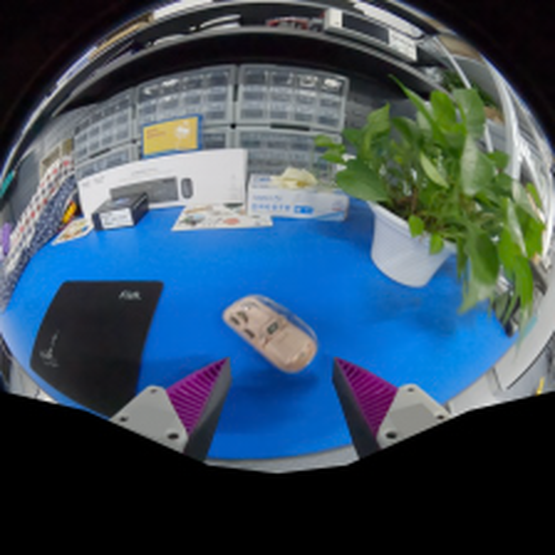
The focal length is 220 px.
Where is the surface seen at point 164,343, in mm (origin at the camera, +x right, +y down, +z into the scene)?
(-129, 76, 215)

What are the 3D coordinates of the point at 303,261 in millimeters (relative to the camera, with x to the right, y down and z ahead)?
(41, -25, 350)

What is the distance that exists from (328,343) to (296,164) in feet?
1.59

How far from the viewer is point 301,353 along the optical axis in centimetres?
20.7

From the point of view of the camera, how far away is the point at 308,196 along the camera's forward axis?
0.44 metres

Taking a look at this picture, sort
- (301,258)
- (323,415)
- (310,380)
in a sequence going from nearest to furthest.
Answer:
(323,415)
(310,380)
(301,258)

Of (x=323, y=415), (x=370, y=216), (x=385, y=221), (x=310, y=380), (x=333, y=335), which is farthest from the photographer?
(x=370, y=216)

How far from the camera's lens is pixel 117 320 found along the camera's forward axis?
0.22 m

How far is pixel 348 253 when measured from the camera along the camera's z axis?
1.243ft

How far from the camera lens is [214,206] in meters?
0.49

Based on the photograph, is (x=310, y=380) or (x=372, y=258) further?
(x=372, y=258)

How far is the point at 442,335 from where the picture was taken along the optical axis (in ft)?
0.79

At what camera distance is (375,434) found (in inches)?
2.46

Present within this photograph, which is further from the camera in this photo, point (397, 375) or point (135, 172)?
point (135, 172)

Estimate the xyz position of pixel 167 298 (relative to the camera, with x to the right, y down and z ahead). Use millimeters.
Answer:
(-151, 30, 267)

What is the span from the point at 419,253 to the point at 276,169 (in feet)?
1.41

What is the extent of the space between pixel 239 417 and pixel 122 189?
59.5 cm

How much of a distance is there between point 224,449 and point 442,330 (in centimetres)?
32.0

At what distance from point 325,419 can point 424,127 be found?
0.46 metres

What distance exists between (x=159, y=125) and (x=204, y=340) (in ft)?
1.60

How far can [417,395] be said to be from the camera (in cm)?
8.0

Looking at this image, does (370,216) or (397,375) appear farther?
(370,216)

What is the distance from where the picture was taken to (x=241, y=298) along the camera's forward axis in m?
0.28
